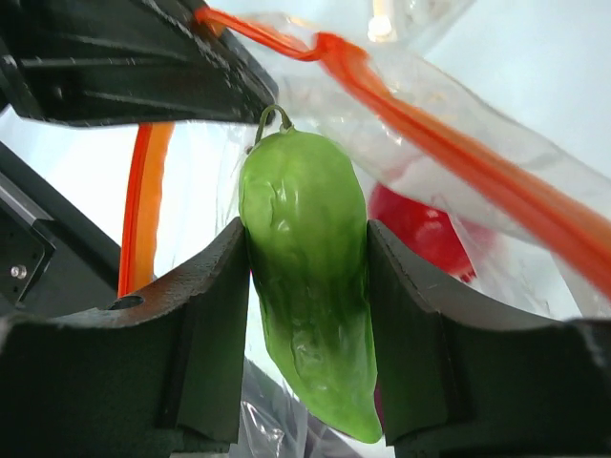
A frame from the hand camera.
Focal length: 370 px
Query: Assess if the point at (399, 284) is at a larger distance from the camera than the point at (431, 330).
Result: Yes
Query: What is the depth value of the point at (260, 345) (meters)? Roughly is fine.
Result: Approximately 0.32 m
Query: What's the camera's distance to the point at (302, 17) (meters)? Roughly is fine.
Result: Approximately 0.38 m
Query: Next, the distance between the point at (431, 330) and the point at (160, 352). [meters] Roughly is fine.
Result: Approximately 0.04 m
Query: From where this photo was taken, how far away is the point at (437, 439) (meters)? Roughly is fine.
Result: Approximately 0.07 m
Query: Would you say the point at (160, 352) lies more than 0.14 m from where the camera is?
Result: No
Query: Give the depth of the point at (19, 75) relative to the camera. [meters] Roughly is fine.
Result: Approximately 0.13 m
